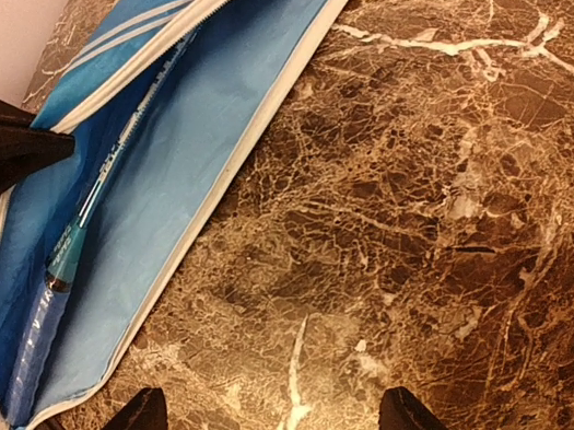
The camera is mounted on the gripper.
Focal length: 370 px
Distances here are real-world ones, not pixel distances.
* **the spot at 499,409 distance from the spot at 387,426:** 6.8 cm
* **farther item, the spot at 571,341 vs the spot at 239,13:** the spot at 239,13
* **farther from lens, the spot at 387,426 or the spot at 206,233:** the spot at 206,233
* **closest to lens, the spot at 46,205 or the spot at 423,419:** the spot at 423,419
